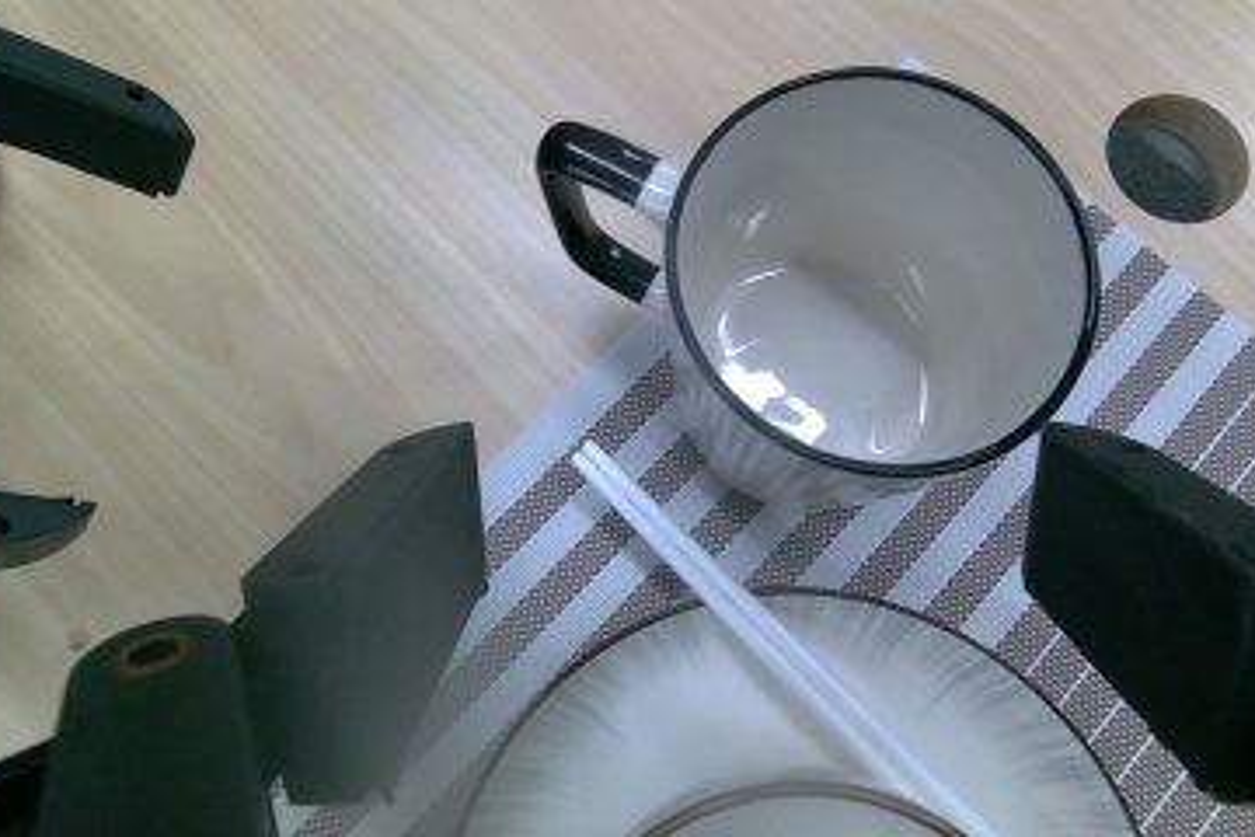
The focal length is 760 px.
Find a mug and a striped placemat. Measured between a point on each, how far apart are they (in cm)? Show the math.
Mug: pixel (873, 287), depth ~ 24.7 cm
Striped placemat: pixel (1190, 388), depth ~ 24.4 cm
Offset across the image ~ 10.8 cm
Depth offset = 24.7 - 24.4 = 0.3 cm
Distance = sqrt(offset across the image**2 + depth offset**2) = sqrt(10.8**2 + 0.3**2) = 10.8 cm
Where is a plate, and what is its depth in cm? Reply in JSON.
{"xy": [660, 727], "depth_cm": 21.5}
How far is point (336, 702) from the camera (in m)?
0.07
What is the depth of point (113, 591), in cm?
23.2
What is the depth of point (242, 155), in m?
0.26
